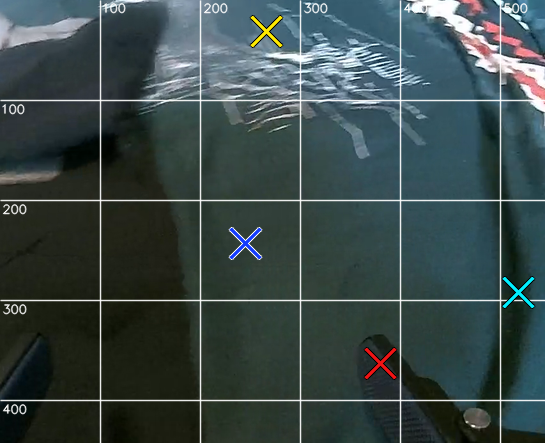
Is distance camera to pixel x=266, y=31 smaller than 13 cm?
no

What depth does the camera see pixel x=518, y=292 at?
13.7 cm

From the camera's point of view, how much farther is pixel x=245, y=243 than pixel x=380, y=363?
7.6 cm

